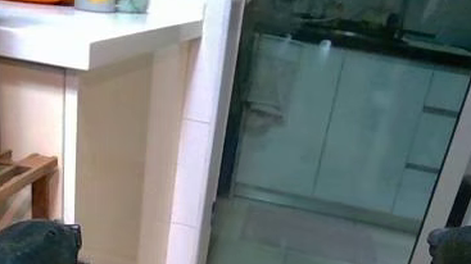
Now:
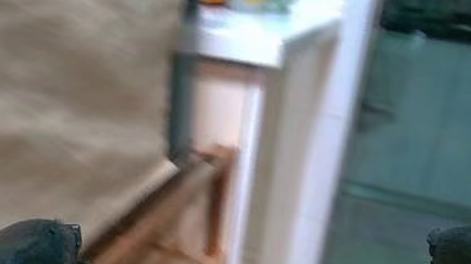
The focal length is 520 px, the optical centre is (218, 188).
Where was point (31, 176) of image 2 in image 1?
out of view
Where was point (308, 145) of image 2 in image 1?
[183, 152]
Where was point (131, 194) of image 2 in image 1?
out of view
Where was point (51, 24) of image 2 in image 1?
out of view
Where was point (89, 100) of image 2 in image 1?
out of view
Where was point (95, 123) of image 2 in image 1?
out of view
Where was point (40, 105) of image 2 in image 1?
out of view
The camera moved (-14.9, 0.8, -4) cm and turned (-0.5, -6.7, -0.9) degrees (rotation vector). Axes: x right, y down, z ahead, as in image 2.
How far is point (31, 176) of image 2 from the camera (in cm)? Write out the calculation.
In image 1: out of view, so can't triangulate
Depth ≈ 34.1 cm
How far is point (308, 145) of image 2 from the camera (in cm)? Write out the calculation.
In image 1: (183, 152)
Lens distortion: small
Corrected for the turn = (183, 152) rotated by (0.5, 6.7, 0.9) degrees = (244, 147)
Shift in x = 244 - 308 = -64 px
Pixels from centre = 244 - 218 = 26 px
Depth = (focal length * move right - pixels from centre * move ahead) / shift = (520 * (-14.9) - 26 * (-4)) / (-64) = (-7748 - (-104)) / (-64) = -7644 / (-64) = 119.4 cm
